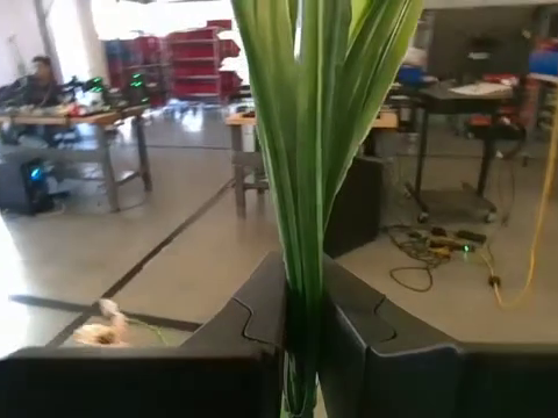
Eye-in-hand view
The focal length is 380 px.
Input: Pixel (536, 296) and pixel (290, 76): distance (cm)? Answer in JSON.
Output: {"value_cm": 237.1}
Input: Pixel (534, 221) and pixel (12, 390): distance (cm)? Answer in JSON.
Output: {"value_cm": 324.7}
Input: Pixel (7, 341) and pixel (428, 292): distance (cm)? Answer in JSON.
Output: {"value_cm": 232.3}
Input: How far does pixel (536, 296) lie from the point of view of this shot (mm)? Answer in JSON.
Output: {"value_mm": 1984}
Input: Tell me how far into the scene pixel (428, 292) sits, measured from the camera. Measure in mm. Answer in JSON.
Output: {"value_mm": 2108}
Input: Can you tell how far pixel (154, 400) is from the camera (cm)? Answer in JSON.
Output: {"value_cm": 3.4}
